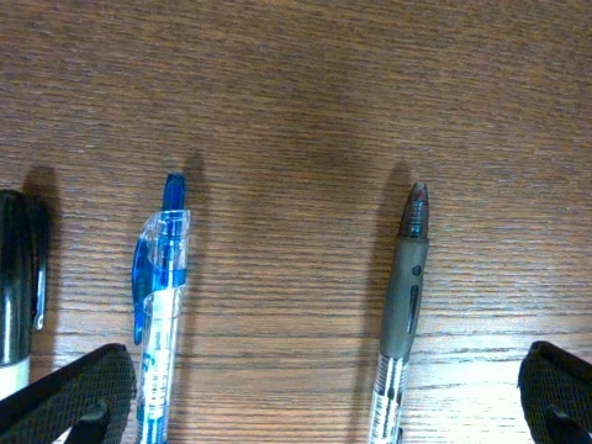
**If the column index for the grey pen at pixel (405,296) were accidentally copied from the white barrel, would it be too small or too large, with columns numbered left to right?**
too small

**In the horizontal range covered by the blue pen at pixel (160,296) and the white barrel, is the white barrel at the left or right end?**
left

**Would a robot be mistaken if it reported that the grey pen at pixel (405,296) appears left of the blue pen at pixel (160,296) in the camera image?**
yes

